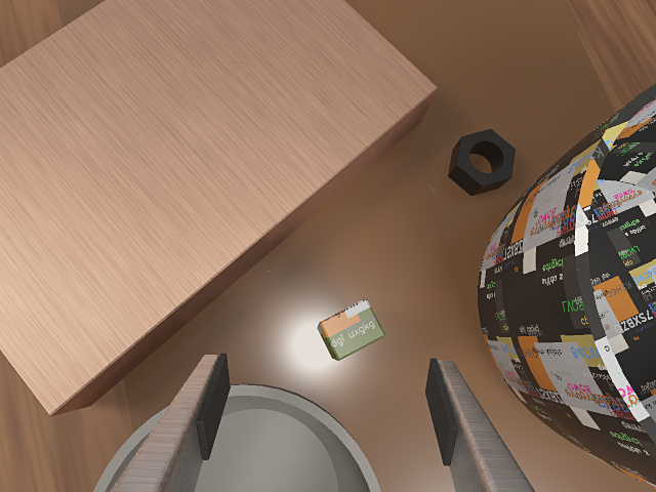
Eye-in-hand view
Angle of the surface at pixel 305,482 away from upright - 90 degrees
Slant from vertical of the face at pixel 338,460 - 23 degrees
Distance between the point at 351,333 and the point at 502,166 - 0.138 m
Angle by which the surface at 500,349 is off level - 83 degrees
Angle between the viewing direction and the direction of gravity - 14 degrees
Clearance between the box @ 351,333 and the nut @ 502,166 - 0.099 m
